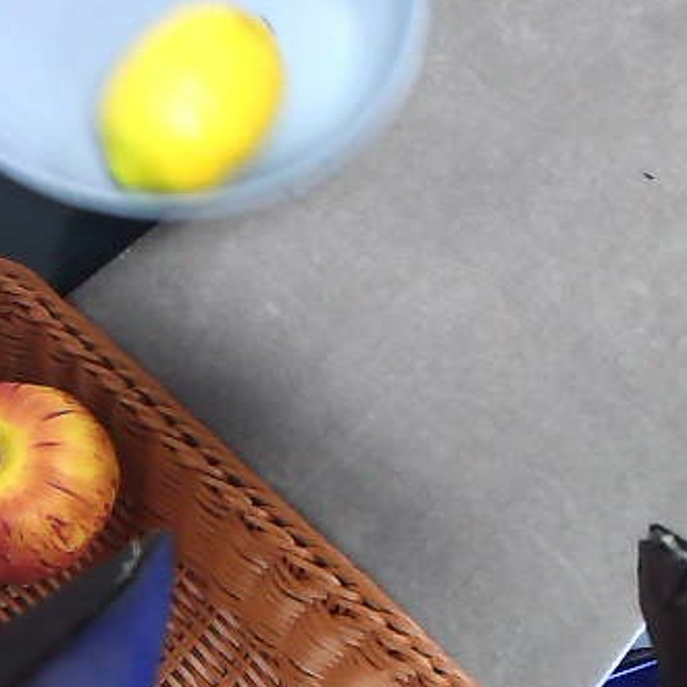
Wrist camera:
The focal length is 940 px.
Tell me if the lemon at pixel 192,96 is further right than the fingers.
No
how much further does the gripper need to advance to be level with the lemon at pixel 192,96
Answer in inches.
11.4
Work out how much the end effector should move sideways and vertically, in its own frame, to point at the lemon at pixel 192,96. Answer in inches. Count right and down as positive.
-3.5, -1.6
